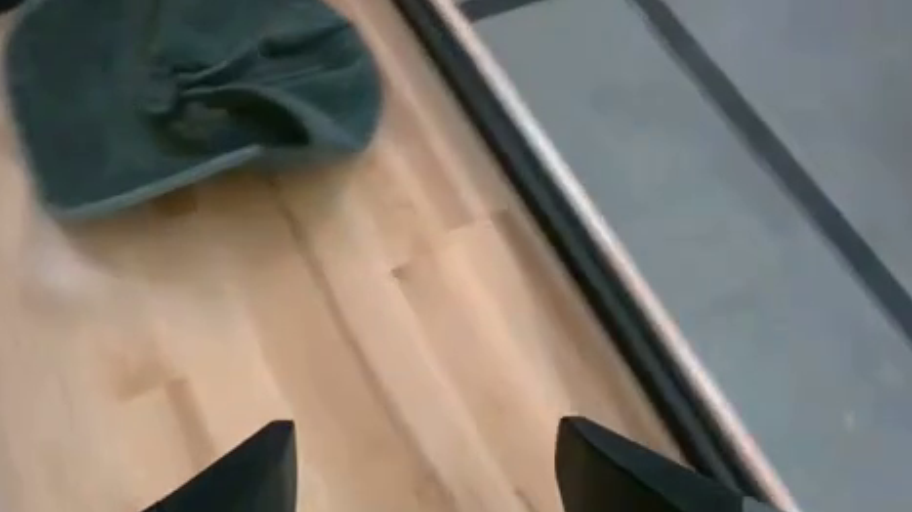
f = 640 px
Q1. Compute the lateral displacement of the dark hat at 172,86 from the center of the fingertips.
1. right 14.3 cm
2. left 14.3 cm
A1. 2.

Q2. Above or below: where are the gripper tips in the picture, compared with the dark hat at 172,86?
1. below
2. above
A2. 1.

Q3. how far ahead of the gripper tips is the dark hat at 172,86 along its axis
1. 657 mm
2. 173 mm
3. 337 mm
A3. 3.

